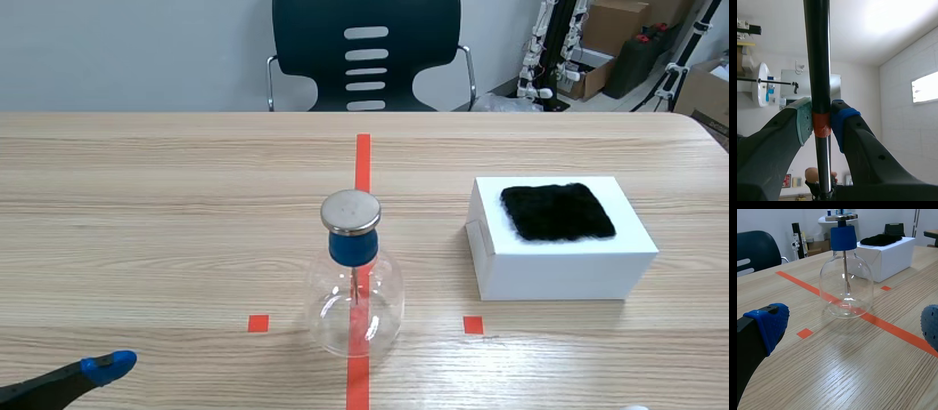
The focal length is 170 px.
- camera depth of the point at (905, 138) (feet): 7
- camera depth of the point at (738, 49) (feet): 7
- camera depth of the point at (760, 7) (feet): 5
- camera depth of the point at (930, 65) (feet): 6
